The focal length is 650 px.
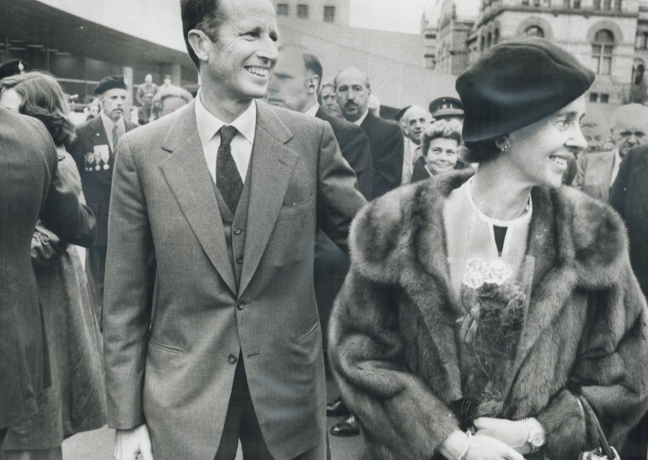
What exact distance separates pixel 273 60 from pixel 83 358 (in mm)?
1564

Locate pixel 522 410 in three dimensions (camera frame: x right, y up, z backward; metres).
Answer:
(0.52, -0.47, -1.68)

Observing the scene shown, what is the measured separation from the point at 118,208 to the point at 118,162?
0.13m

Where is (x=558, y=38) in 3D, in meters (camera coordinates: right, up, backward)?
(0.84, 0.69, -2.30)

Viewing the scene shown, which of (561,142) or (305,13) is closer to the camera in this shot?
(561,142)

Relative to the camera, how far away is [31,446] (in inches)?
98.4

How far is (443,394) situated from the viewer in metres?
1.73

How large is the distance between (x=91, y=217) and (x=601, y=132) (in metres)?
1.97

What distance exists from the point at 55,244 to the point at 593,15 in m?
2.20

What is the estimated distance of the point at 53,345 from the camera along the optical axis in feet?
8.53

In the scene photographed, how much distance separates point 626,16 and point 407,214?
4.40ft

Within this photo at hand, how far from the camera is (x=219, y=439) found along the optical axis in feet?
5.91

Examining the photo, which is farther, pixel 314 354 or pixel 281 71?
pixel 281 71

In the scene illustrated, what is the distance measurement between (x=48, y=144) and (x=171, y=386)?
2.97 feet

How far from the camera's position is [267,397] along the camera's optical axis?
181cm

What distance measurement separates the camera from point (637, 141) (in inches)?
95.8

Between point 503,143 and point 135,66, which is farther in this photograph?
point 135,66

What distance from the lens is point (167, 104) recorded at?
2.58 metres

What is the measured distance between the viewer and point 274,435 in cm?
181

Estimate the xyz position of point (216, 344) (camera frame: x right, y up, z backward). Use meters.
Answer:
(-0.29, -0.31, -1.79)

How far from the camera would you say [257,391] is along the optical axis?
1.80m
